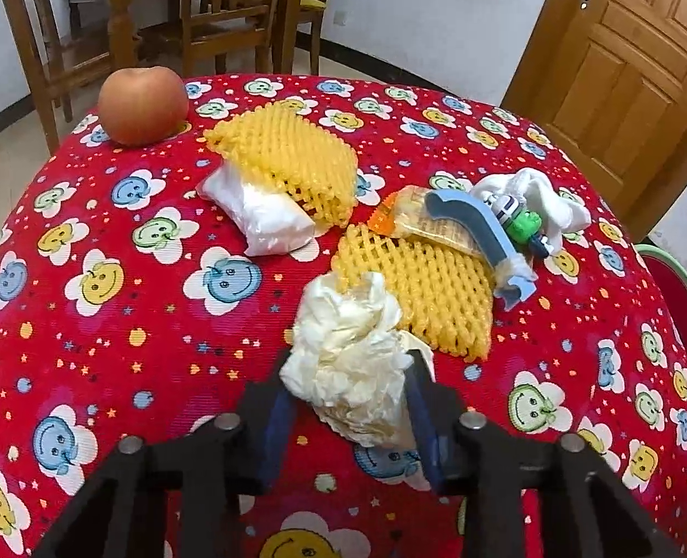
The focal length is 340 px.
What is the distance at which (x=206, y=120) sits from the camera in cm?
24.8

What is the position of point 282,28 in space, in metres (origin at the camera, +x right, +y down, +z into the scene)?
(-0.261, -1.025, 1.090)

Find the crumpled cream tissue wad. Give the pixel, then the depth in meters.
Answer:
[351, 347], 0.108 meters

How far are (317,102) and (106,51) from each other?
111.5 centimetres

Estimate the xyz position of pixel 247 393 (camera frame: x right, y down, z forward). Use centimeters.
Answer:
(-2.8, 3.3, 9.1)

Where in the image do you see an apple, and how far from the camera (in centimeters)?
(143,103), 18.9 centimeters

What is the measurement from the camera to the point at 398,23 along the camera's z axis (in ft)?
4.721

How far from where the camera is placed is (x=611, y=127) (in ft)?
3.848

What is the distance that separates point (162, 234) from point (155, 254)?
14 mm

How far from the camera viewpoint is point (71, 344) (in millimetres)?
122

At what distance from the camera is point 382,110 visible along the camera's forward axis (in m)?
0.290

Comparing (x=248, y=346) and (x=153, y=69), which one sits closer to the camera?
(x=248, y=346)

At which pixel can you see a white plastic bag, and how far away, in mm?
(266, 216), 154 mm

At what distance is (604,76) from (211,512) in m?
1.932

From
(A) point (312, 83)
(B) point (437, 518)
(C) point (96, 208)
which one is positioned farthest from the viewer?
(A) point (312, 83)

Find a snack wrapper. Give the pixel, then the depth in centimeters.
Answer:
[425,221], 17.5 centimeters

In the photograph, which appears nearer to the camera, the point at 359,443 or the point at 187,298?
the point at 359,443

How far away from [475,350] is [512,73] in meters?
1.662

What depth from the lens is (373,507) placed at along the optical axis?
0.107 metres

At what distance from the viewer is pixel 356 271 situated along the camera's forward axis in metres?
0.152

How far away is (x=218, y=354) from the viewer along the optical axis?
0.138 metres
